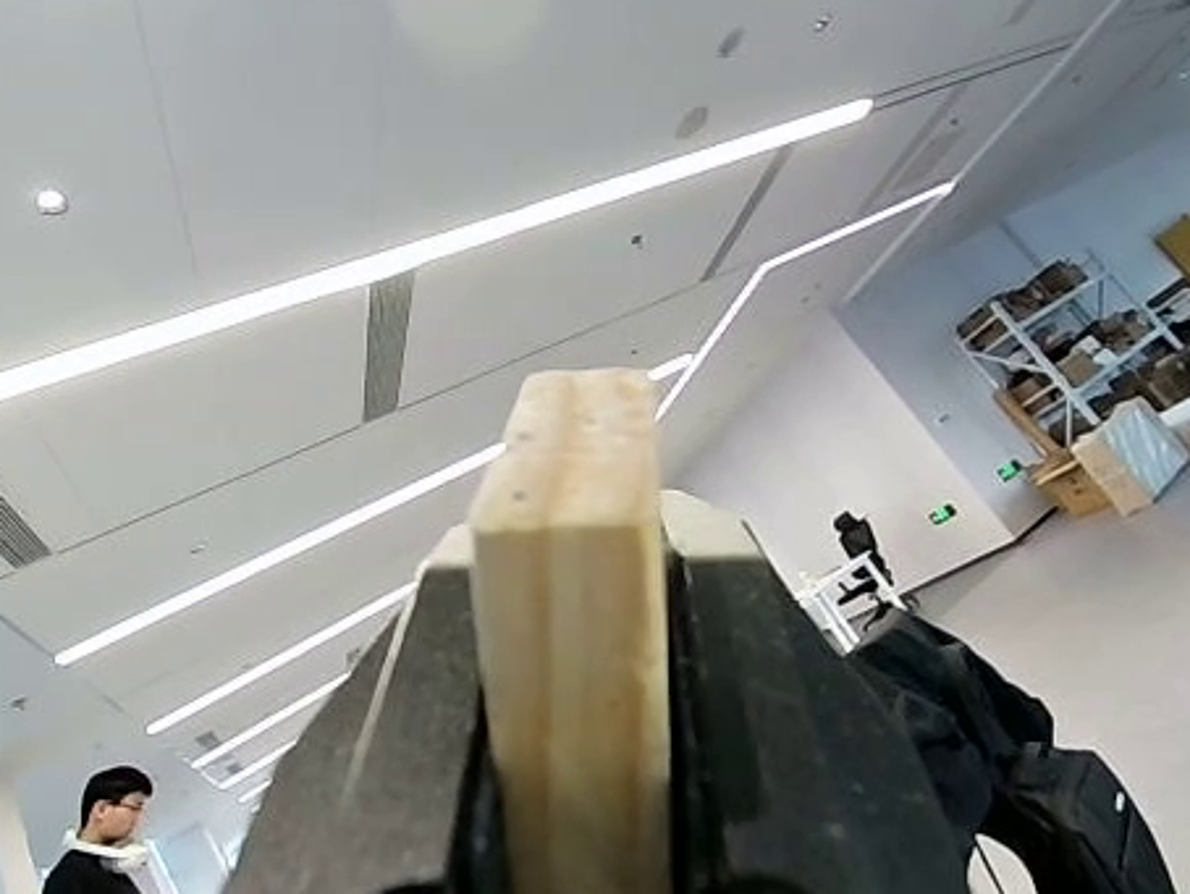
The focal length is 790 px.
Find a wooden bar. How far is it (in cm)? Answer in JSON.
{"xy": [567, 541], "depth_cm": 6.1}
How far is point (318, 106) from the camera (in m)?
2.05
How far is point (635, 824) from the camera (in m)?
0.06
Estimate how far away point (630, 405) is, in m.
0.08
